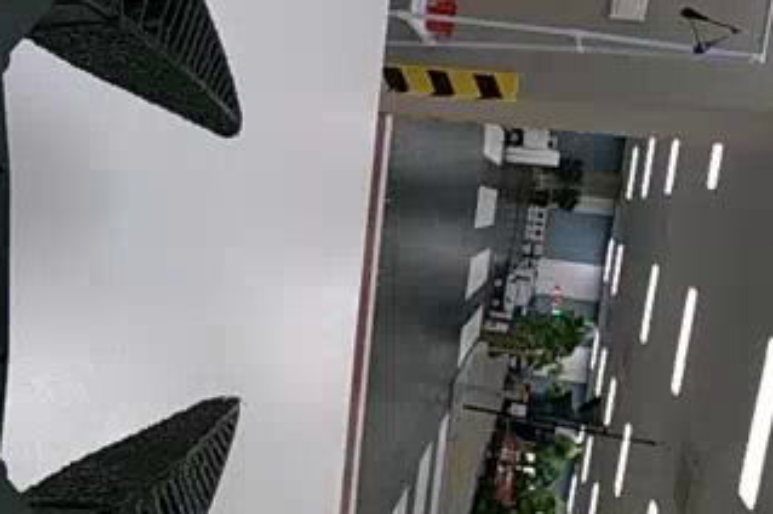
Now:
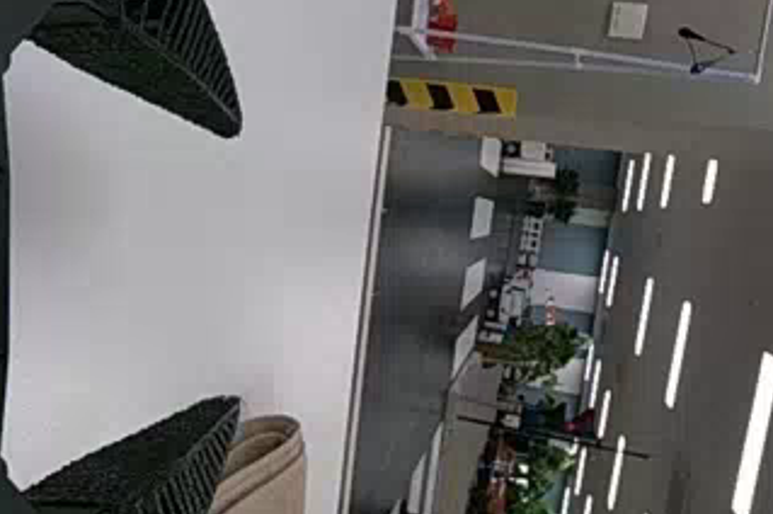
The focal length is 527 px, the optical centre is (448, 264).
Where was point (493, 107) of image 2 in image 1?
[494, 93]
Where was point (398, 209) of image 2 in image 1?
[400, 199]
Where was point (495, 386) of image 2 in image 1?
[501, 376]
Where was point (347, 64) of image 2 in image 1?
[336, 36]
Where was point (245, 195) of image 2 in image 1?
[231, 166]
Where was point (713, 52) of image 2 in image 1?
[716, 31]
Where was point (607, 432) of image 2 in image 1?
[613, 420]
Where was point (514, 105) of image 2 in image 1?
[516, 90]
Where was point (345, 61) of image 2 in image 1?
[334, 34]
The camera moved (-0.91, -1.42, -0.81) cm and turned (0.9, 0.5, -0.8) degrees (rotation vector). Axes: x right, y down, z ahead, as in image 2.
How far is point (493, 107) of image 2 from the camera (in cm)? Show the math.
Match in image 1: (494, 93)
Lens distortion: small
Corrected for the turn = (494, 93) rotated by (-0.9, -0.5, 0.8) degrees = (491, 103)
Parallax in y = 103 - 107 = -4 px, too small to triangulate
Depth ≈ 204.0 cm
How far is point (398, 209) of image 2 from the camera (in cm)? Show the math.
Match in image 1: (400, 199)
Lens distortion: small
Corrected for the turn = (400, 199) rotated by (-0.9, -0.5, 0.8) degrees = (396, 207)
Parallax in x = 396 - 398 = -2 px, too small to triangulate
Depth ≈ 356.3 cm
